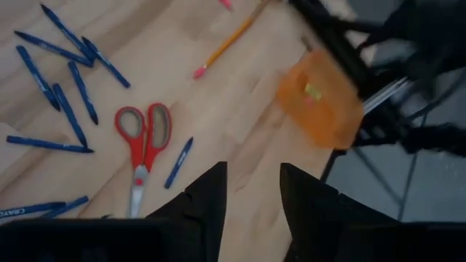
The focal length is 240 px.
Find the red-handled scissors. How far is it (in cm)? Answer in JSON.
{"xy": [159, 131], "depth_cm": 36.1}
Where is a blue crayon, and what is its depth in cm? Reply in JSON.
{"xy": [71, 65], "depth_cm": 31.0}
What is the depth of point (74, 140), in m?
0.304
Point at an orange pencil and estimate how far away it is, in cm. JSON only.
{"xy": [199, 72], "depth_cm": 40.4}
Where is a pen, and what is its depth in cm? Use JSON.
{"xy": [39, 79], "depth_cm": 28.9}
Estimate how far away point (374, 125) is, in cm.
69.3
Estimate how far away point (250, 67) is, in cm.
46.4
